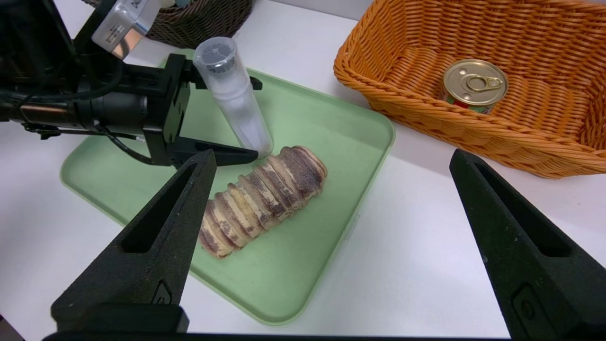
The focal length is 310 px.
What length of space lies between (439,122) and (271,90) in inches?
9.07

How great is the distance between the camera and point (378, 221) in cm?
32.8

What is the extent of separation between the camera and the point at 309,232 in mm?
330

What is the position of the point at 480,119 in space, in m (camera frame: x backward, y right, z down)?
(-0.269, 0.155, -0.047)

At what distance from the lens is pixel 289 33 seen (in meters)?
0.495

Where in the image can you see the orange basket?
(464,128)

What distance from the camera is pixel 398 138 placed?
1.230 feet

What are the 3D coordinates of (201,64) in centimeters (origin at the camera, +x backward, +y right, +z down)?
(-25.9, -8.8, -9.1)

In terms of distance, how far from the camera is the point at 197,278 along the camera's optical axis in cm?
31.6

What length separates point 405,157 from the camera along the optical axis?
36.0 cm

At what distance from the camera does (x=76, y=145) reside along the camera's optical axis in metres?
0.443

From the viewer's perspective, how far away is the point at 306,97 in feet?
1.379

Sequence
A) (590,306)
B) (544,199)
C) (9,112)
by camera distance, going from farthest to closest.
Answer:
(544,199) > (9,112) > (590,306)

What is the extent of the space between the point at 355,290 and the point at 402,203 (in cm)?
10.5

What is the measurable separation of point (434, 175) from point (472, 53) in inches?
6.99

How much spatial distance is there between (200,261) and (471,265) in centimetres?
27.6

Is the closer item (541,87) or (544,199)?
(544,199)

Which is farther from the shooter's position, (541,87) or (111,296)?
(541,87)
